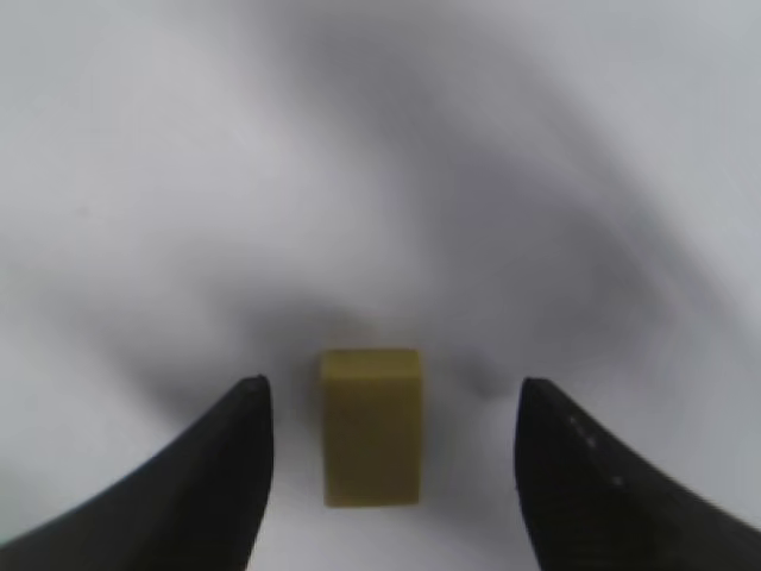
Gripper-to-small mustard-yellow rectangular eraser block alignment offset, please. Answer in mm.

4 mm to the left / 7 mm down

